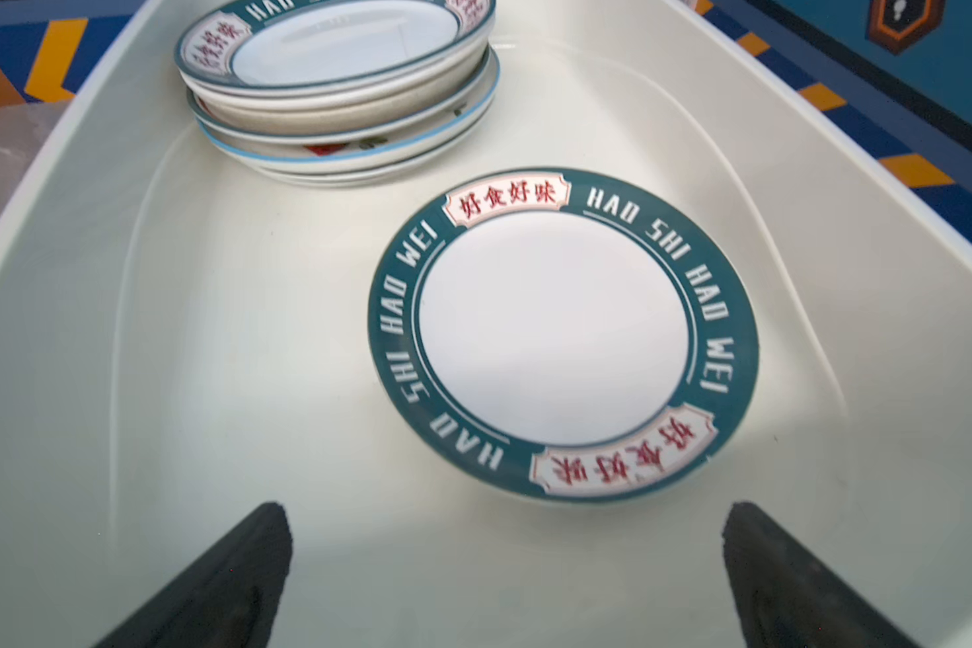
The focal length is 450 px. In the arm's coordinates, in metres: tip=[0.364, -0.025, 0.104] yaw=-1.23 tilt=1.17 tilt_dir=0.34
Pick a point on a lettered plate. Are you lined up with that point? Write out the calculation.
Lettered plate: pixel (561, 326)
Where the gripper would land if lowered straight down: (500, 589)
Error right in the image ≈ 0.032 m
Error up in the image ≈ 0.108 m
Image right, in the arm's axes = (cos(yaw), sin(yaw)) = (cos(-1.23), sin(-1.23)) = (0.334, -0.942)
Image up, in the arm's axes = (-sin(yaw), cos(yaw)) = (0.942, 0.334)
Move = error right × image right + error up × image up = 0.032 × (0.334, -0.942) + 0.108 × (0.942, 0.334) = (0.112, 0.006) m
New position = tip + move = (0.364, -0.025) + (0.112, 0.006) = (0.476, -0.019) m
Length of the move = √(0.112² + 0.006²) = 0.112 m
Lined up (within 0.02 m)? 0.112 ≥ 0.02, so no
